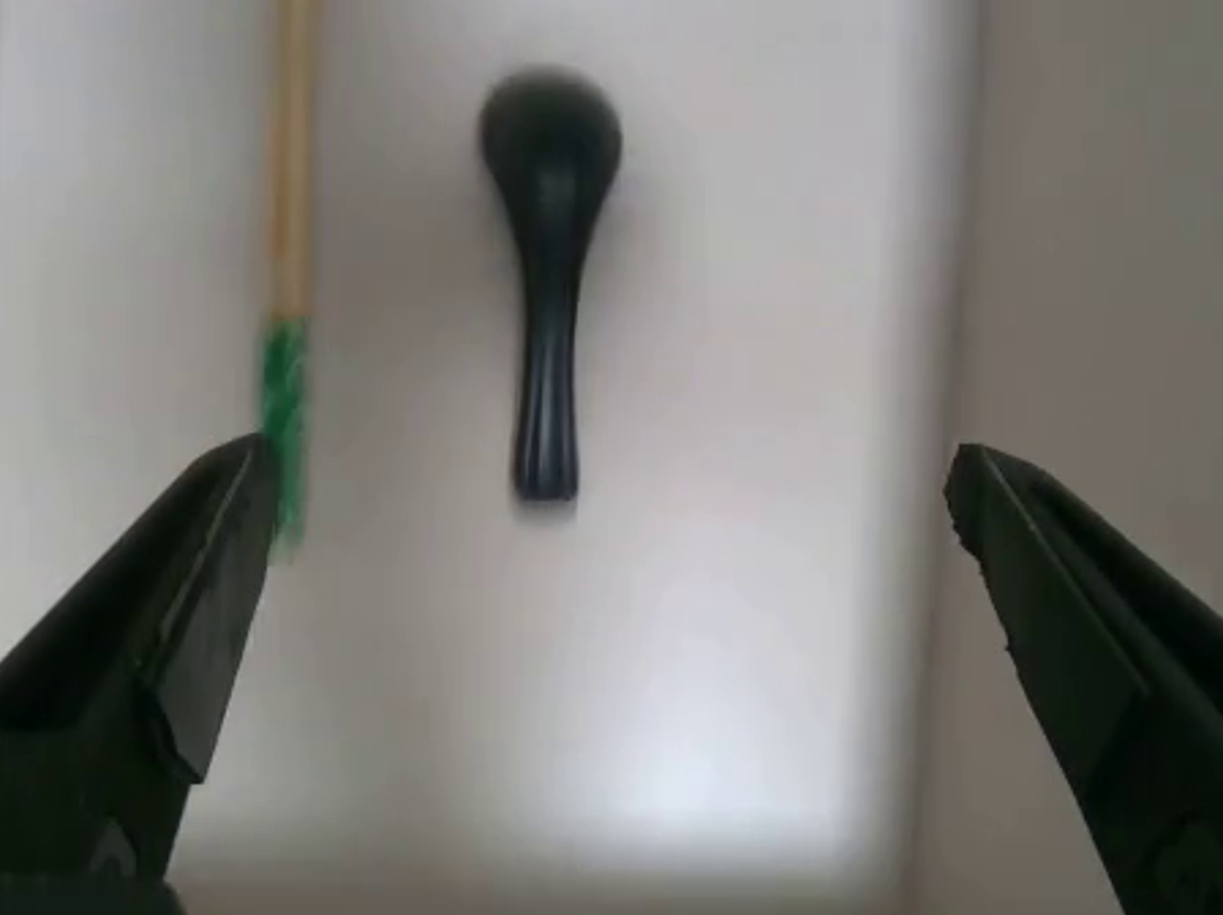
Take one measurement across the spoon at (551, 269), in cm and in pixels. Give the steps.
True size ~ 14.2 cm
Edge pixels: (551, 72), (551, 502)
Size in the image = 502 - 72 = 430 px
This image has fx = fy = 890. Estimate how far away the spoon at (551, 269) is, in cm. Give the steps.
Distance = focal length * true size / size in the image = 890 * 14.2 / 430 = 29.4 cm
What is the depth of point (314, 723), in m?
0.319
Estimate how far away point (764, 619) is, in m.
0.321
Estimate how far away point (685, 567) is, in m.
0.323
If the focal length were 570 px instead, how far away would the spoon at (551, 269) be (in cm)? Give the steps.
Distance = focal length * true size / size in the image = 570 * 14.2 / 430 = 18.8 cm
